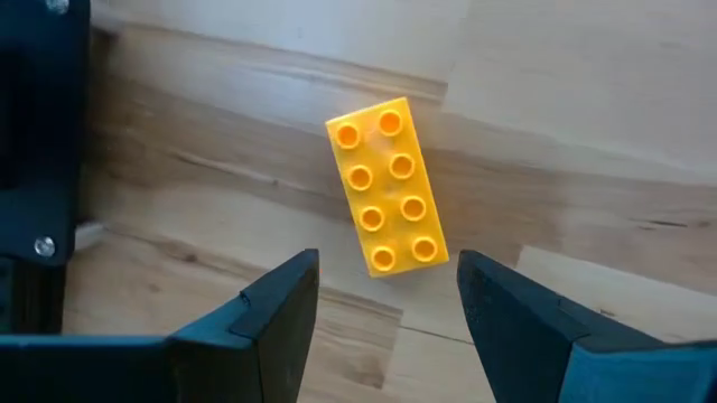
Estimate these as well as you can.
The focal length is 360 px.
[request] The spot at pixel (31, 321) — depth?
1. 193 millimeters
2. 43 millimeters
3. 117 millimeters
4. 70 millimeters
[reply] 1
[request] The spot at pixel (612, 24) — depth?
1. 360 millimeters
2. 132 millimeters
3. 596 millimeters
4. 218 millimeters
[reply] 2
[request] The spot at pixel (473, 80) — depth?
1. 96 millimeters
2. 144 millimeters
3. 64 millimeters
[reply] 2
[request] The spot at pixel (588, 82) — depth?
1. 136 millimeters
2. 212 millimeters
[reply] 1
